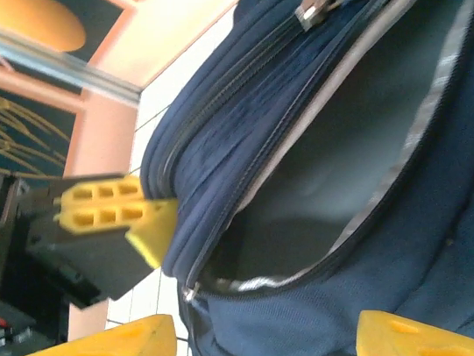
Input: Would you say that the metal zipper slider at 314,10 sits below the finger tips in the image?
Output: No.
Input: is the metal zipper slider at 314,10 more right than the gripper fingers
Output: Yes.
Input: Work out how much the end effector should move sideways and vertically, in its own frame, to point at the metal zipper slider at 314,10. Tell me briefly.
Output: The gripper should go 1.6cm right and 7.8cm up.
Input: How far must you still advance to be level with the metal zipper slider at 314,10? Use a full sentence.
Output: Along where the gripper points, the separation between its tips and the metal zipper slider at 314,10 is 5.8cm.
